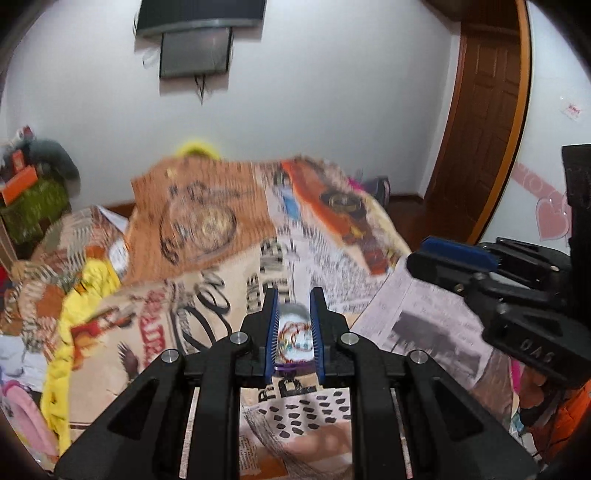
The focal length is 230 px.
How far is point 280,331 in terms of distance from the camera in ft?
0.881

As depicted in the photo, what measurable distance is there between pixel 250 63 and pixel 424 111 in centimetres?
148.2

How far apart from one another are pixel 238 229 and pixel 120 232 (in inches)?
21.61

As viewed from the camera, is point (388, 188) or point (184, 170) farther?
point (388, 188)

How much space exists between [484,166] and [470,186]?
0.780ft

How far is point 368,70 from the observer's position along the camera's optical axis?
1214 millimetres

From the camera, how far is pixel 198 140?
3.949 feet

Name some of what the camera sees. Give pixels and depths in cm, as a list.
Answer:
- printed patchwork blanket [207, 221]: 56.0 cm

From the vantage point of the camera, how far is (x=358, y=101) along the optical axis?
1353 mm

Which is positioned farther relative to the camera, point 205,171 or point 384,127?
point 384,127

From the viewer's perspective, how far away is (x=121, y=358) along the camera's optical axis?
0.207 meters

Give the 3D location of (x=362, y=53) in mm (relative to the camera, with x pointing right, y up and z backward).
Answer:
(455, 1260, -1122)

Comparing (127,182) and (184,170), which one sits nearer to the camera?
(184,170)

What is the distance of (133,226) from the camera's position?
0.524m

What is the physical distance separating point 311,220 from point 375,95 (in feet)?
4.377

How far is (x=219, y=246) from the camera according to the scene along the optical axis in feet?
1.746

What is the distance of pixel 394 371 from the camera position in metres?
0.062

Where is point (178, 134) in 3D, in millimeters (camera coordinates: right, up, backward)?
(-704, 620, -1131)
